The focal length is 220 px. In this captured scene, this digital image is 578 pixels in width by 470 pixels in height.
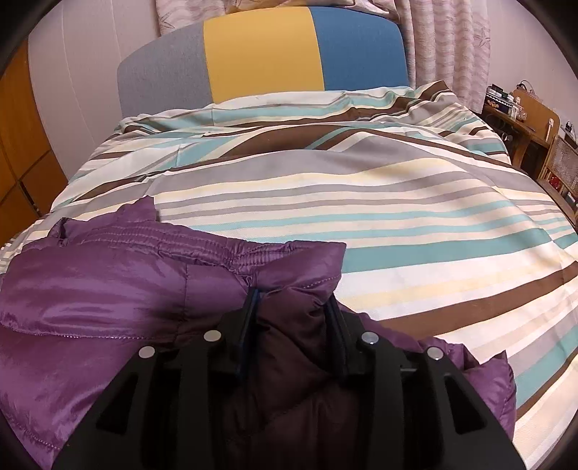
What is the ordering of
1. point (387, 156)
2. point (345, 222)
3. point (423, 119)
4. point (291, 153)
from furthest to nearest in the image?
point (423, 119)
point (291, 153)
point (387, 156)
point (345, 222)

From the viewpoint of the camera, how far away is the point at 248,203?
190 millimetres

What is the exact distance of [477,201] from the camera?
14.7cm

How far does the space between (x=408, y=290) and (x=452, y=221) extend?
0.085 m

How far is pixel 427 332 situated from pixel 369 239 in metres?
0.075

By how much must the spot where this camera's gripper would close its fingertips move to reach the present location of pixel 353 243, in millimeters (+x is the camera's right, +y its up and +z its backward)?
(44, 36, -21)

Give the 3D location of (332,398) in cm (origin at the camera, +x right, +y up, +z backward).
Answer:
(1.7, -6.1, -7.1)

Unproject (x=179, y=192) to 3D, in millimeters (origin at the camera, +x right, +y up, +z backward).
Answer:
(-119, 55, -220)

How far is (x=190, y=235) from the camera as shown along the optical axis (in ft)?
0.434

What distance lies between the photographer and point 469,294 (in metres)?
0.113

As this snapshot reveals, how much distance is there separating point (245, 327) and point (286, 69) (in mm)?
792

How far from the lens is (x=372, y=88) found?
25.35 inches

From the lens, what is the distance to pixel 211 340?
70 millimetres

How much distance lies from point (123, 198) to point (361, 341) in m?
0.306

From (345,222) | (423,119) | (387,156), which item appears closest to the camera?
(345,222)

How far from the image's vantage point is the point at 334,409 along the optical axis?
6.7 centimetres

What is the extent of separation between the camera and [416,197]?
0.560 ft

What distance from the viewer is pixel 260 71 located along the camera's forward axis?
57.8 cm

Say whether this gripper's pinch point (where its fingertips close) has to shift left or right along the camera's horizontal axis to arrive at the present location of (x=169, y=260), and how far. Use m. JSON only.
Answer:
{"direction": "left", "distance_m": 0.071}

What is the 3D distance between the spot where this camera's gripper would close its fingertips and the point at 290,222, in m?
0.065

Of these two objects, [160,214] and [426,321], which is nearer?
[426,321]

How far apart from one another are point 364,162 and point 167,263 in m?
0.188

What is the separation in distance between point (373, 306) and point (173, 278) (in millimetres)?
115

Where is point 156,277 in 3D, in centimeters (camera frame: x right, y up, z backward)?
(-7.5, -2.0, -11.1)

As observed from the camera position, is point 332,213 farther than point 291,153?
No

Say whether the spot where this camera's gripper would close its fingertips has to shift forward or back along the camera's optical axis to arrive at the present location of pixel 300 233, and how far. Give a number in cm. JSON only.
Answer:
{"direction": "forward", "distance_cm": 3.2}

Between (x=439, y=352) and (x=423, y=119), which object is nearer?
(x=439, y=352)
